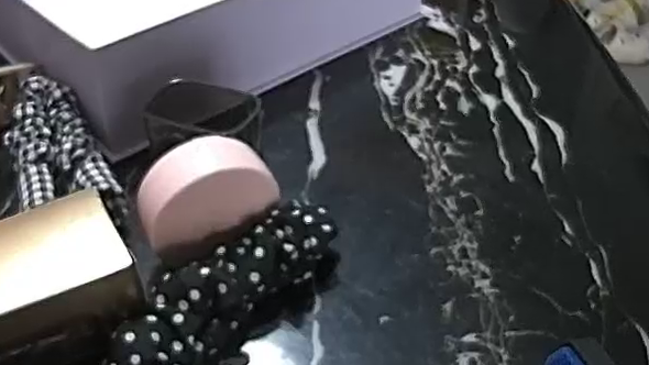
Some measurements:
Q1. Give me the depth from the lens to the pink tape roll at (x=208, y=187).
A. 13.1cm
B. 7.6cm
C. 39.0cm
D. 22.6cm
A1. D.

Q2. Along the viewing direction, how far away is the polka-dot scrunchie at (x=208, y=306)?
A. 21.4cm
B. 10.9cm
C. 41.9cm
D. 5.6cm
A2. A.

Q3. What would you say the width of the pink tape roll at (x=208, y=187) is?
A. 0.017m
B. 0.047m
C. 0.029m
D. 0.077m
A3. B.

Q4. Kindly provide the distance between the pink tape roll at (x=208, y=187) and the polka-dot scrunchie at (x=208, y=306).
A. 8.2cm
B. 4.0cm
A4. B.

